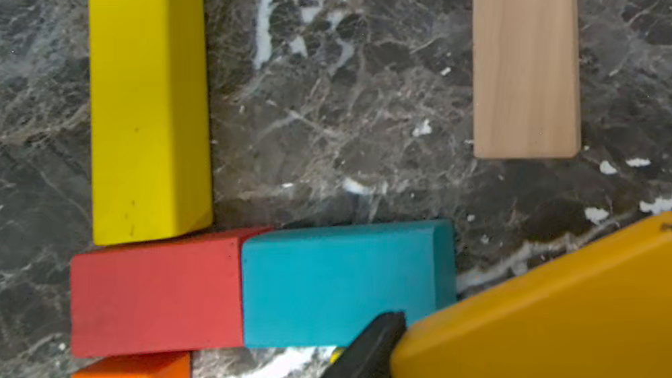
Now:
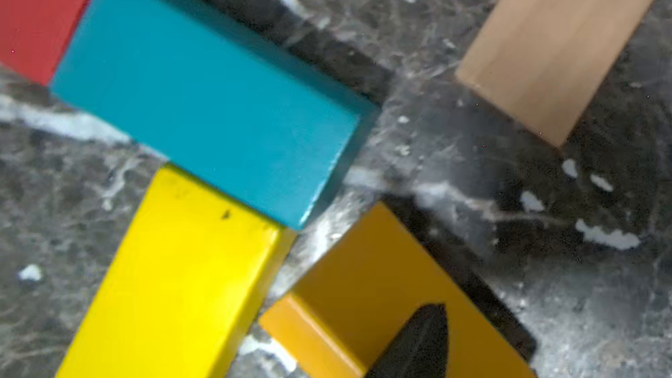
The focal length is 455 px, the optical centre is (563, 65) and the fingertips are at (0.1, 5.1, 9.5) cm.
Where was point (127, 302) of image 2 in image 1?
out of view
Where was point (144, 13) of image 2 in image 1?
[274, 257]
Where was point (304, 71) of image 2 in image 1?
[385, 227]
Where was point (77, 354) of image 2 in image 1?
out of view
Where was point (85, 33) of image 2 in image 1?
[248, 294]
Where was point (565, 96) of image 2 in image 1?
[555, 115]
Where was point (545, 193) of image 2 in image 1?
[601, 200]
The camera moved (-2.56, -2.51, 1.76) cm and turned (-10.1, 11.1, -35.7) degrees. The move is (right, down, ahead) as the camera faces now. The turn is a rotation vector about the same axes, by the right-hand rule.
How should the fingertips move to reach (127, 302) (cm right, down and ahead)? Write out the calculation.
Same point in image 1: out of view, so can't triangulate
Depth ≈ 10.2 cm
Right of the camera ≈ -9.8 cm
Down from the camera ≈ 5.0 cm
Offset = (right, down, depth) - fingertips = (-9.8, 5.0, 10.2) - (0.1, 5.1, 9.5) = (-9.9, -0.1, 0.7) cm
Would closing now pinch that exact spot? no
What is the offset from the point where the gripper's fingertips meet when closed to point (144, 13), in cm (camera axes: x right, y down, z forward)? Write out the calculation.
Same point in image 1: (274, 257)
Lens distortion: small, but non-square pixels can throw off triangulation
Depth ≈ 9.7 cm
Right of the camera = (x - centre x) * depth / focal length = (144 - 563) * 9.7 / 455 = -8.9 cm
Down from the camera = (y - centre y) * depth / focal length = (13 - 65) * 9.7 / 455 = -1.1 cm
Offset = (right, down, depth) - fingertips = (-8.9, -1.1, 9.7) - (0.1, 5.1, 9.5) = (-9.0, -6.2, 0.2) cm
Would closing now pinch that exact spot? no
